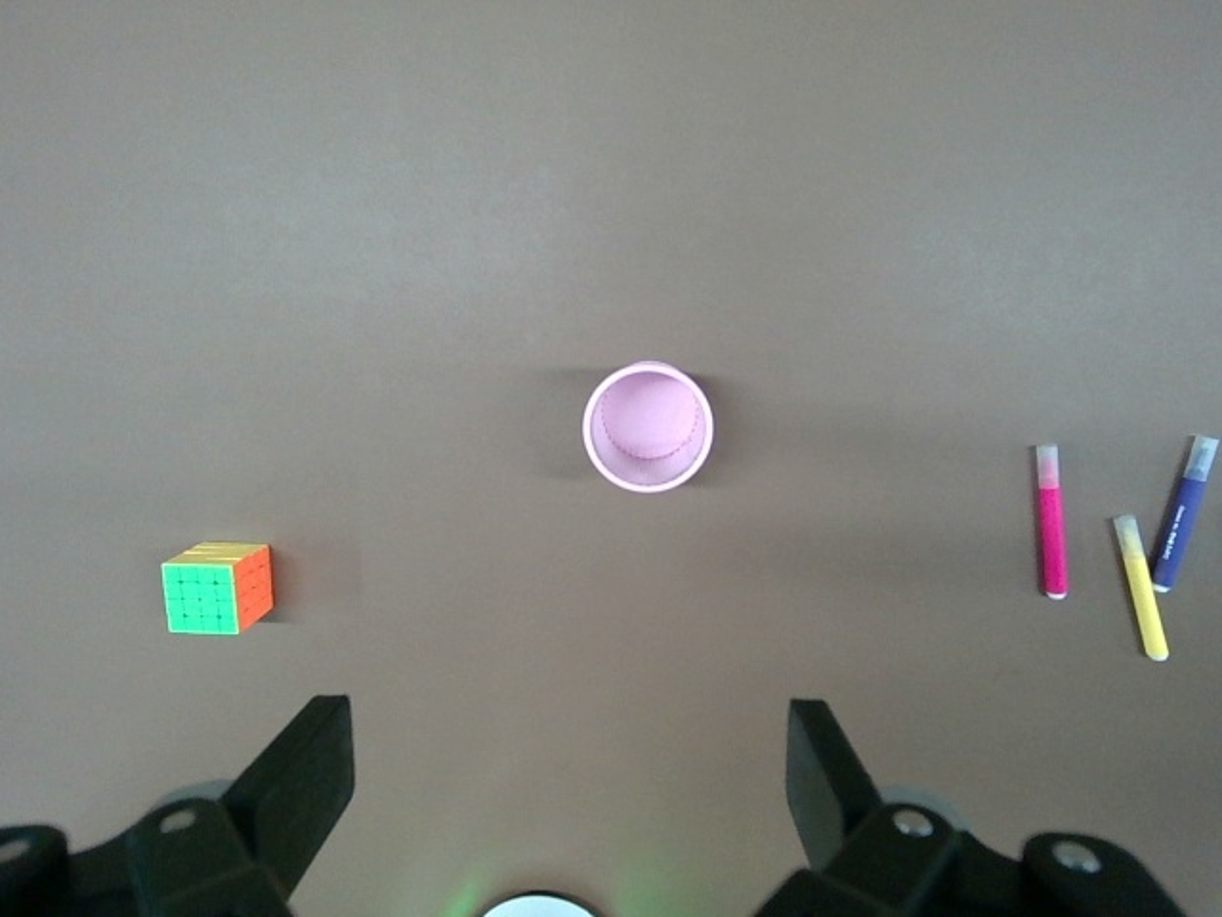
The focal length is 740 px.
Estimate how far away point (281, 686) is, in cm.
67.1
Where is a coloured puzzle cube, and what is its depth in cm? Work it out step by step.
Position in the image: (218, 583)
Edge pixels: (217, 543), (217, 633)
Size in pixels = 633 − 543 = 90 px
Actual size ≈ 7.6 cm
Depth = focal length × actual size ÷ size in pixels = 740 × 7.6 ÷ 90 = 62.5 cm
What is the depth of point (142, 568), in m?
0.66
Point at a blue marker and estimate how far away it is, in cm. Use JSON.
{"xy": [1173, 545], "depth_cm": 59.9}
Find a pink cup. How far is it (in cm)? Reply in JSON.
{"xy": [646, 428], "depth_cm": 59.3}
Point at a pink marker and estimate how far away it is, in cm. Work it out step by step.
Position in the image: (1045, 453)
Edge pixels: (1047, 445), (1056, 598)
Size in pixels = √((1056 − 1047)² + (598 − 445)²) = 153 px
Actual size ≈ 12.9 cm
Depth = focal length × actual size ÷ size in pixels = 740 × 12.9 ÷ 153 = 62.4 cm
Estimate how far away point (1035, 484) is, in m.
0.60
